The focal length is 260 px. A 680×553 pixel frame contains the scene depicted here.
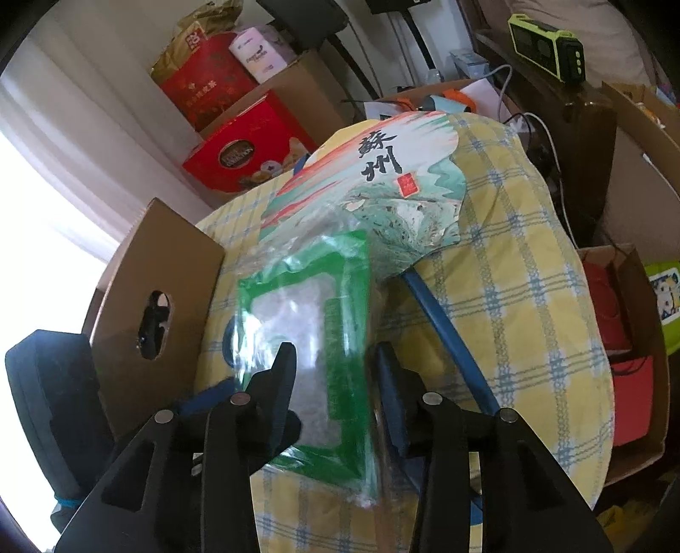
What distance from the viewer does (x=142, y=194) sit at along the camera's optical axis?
18.54 inches

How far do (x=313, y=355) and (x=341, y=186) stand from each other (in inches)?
4.95

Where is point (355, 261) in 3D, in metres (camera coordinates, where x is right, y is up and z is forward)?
(0.012, 0.011, 0.143)

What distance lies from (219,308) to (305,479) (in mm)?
188

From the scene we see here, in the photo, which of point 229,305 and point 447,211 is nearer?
point 447,211

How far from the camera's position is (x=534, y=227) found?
126mm

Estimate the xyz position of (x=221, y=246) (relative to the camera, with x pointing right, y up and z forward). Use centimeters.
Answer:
(-13.6, 4.4, 29.5)

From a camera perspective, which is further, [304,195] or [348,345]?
[304,195]

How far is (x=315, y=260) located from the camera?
160mm

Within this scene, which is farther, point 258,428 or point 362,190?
point 362,190

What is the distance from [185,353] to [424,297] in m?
0.221

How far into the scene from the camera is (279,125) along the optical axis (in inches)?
20.60

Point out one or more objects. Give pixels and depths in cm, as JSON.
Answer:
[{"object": "printed fan", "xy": [383, 183], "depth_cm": 16.6}]

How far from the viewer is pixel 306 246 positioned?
0.171 m

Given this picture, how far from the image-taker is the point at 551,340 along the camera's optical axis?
3.83 inches

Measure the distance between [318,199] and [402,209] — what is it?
0.078m

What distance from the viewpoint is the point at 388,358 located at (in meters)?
0.104

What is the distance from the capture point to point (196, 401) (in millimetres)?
156
